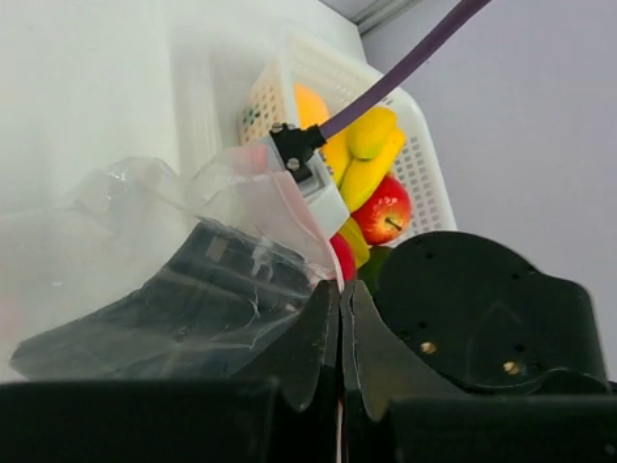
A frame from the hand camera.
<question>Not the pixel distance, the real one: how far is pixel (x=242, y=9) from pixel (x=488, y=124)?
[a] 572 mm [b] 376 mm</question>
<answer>b</answer>
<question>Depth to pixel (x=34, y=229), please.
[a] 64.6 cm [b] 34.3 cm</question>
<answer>b</answer>
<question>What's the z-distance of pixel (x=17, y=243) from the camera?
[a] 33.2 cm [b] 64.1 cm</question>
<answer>a</answer>
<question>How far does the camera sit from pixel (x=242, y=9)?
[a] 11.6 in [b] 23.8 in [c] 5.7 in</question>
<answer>b</answer>
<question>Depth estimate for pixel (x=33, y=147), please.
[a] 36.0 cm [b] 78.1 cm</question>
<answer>a</answer>
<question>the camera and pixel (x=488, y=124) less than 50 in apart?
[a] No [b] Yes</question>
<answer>b</answer>
